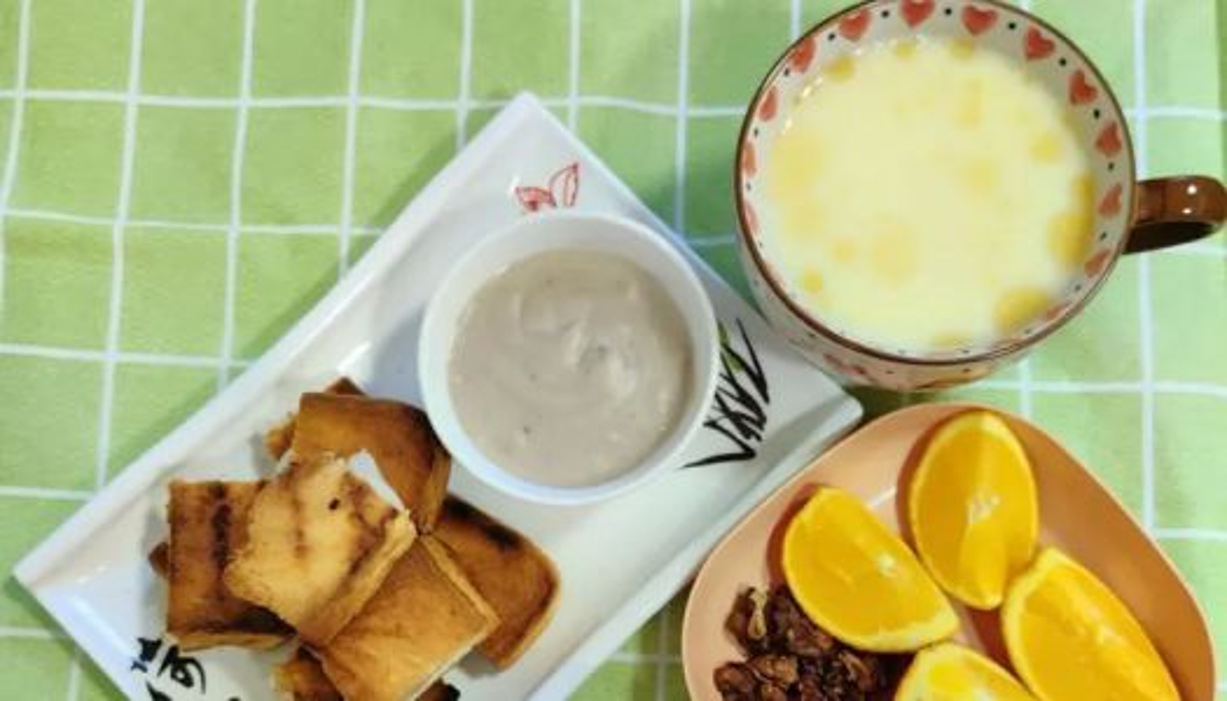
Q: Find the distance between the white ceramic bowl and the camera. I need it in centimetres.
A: Depth: 61.8 cm.
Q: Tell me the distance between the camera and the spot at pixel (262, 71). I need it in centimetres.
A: Close to 66.8 cm.
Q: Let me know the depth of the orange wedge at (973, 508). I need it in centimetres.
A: Looks like 62.0 cm.
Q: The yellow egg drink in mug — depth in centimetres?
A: I'd estimate 58.8 cm.
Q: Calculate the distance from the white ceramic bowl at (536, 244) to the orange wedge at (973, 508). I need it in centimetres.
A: About 14.8 cm apart.
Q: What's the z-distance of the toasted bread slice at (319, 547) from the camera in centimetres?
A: Approximately 60.5 cm.
